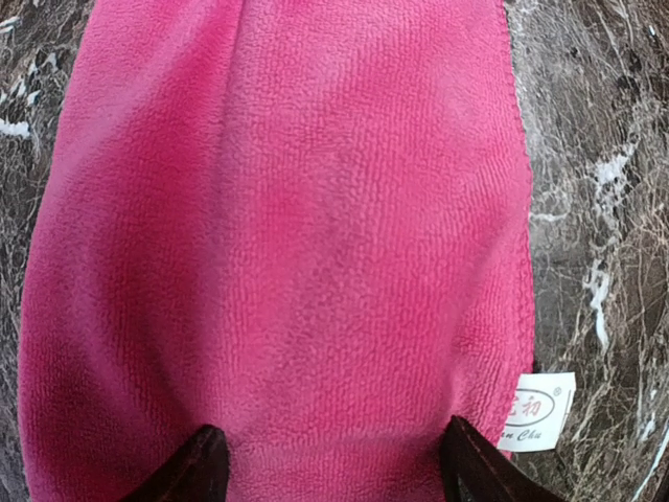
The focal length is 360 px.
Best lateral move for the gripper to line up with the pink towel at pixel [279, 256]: left.
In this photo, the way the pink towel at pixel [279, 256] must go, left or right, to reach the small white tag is right.
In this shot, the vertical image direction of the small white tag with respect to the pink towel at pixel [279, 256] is down.
